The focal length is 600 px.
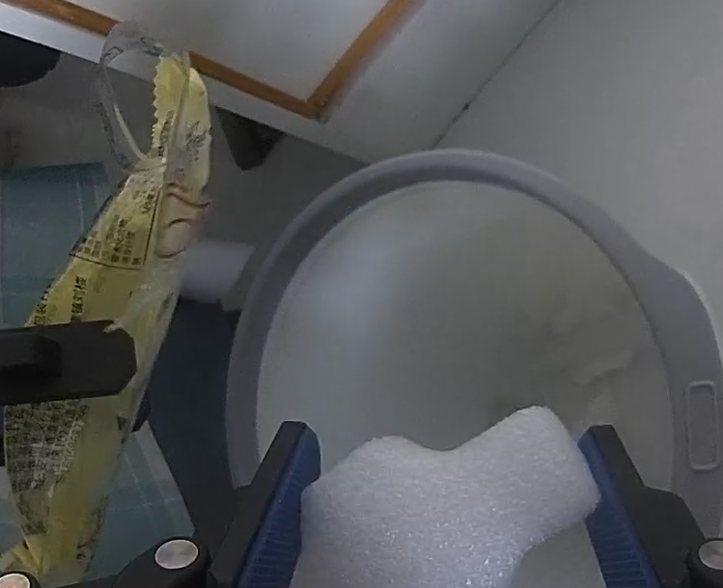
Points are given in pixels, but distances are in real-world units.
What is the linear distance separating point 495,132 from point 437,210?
0.247m

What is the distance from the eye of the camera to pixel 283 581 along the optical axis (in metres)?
0.092

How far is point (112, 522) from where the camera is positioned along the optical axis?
28.2 cm

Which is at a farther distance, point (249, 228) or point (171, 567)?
point (249, 228)

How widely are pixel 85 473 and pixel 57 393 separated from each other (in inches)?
1.69

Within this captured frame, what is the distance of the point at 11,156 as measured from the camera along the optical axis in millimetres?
1545

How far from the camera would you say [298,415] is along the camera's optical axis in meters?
0.275

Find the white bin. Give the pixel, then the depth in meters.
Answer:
[664, 326], 0.150 meters

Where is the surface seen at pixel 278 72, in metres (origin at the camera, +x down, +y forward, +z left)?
(-0.145, 0.373, 0.058)

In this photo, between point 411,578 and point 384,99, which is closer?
point 411,578

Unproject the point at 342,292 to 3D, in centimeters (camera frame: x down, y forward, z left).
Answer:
(-0.1, 27.1, 0.9)

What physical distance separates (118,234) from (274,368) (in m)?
0.118

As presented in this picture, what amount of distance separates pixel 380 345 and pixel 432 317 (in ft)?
0.110

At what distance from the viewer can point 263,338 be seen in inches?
10.14

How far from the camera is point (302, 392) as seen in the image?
276 mm

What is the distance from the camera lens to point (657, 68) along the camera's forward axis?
370 mm

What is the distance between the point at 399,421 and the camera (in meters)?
0.326

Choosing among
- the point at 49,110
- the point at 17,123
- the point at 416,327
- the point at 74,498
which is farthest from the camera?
the point at 17,123
